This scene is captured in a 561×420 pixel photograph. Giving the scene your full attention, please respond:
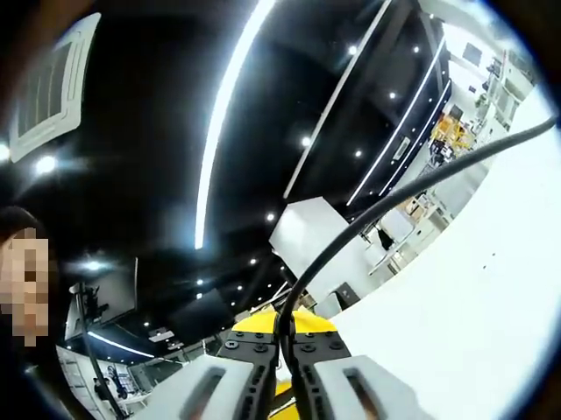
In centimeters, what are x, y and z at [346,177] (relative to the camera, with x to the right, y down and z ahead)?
(158.5, -113.3, 435.7)

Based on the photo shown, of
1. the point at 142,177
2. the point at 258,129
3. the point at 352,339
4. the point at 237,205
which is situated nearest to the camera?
the point at 352,339

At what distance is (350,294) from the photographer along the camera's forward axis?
2422 mm

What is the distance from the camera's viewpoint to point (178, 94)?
4.228 feet

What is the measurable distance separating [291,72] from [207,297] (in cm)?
275.1

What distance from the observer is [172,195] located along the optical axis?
210.8 centimetres

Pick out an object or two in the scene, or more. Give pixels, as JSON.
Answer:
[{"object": "cable", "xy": [412, 188]}]

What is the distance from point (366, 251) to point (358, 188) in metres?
3.079

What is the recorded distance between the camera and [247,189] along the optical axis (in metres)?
2.895

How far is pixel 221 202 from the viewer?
2.759m

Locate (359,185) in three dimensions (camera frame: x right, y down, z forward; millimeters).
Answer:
(2181, -1041, 4905)

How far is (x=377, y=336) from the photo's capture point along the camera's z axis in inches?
16.21

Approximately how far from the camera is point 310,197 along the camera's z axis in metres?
4.112

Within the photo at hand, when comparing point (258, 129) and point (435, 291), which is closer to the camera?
point (435, 291)

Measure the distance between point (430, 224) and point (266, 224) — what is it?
2986 millimetres

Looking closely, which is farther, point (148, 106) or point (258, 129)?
point (258, 129)

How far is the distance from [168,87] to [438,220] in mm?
3315

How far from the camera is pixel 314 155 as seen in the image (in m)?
3.195
